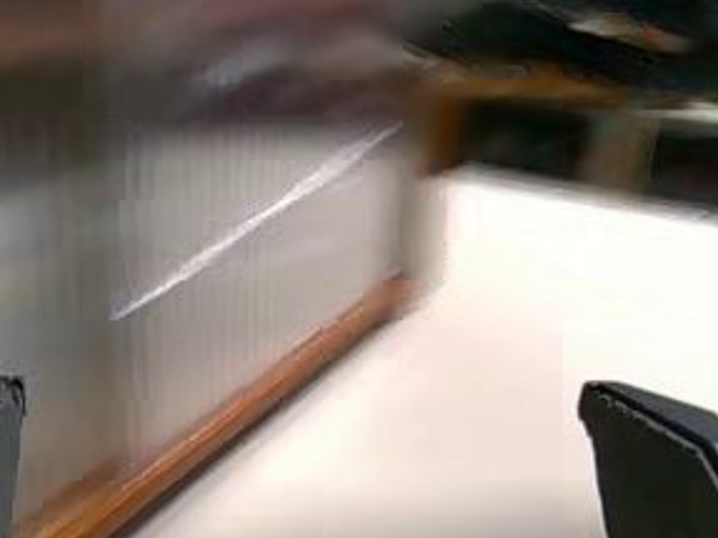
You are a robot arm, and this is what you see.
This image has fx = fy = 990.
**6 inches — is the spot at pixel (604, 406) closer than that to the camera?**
Yep.

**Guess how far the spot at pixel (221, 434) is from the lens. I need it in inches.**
13.4

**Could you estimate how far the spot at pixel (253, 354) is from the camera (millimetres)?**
370

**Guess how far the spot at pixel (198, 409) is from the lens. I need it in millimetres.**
345

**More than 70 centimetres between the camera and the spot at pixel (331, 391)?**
Nope.

